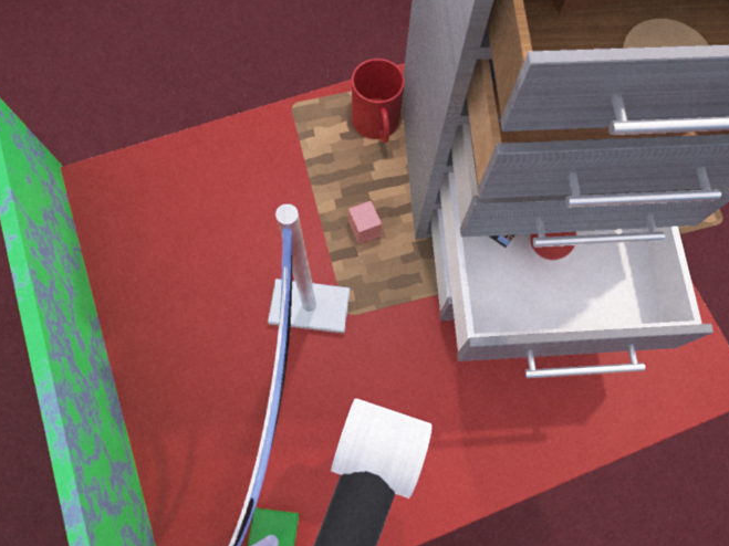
depth check: the point at (414, 218) vs the point at (398, 472), which is farther
point at (414, 218)
Please report the distance between the lens and the block @ (364, 222). In centimetres, please. Number only.
94.8
Quick one: the point at (406, 95) or the point at (677, 11), which is farther out from the camera?
point at (406, 95)
